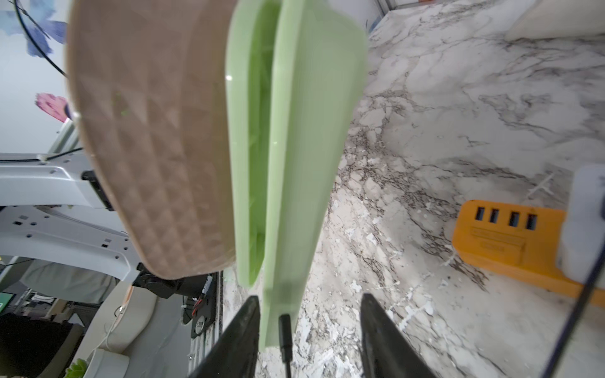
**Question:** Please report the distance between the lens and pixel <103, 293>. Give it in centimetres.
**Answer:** 125.7 cm

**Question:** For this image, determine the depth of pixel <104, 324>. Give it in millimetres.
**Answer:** 777 mm

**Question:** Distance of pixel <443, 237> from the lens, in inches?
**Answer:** 8.8 in

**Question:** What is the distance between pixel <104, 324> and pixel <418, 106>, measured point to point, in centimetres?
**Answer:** 117.5 cm

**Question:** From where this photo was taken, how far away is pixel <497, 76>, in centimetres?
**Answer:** 26.8 cm

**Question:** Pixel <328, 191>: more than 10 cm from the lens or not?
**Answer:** no

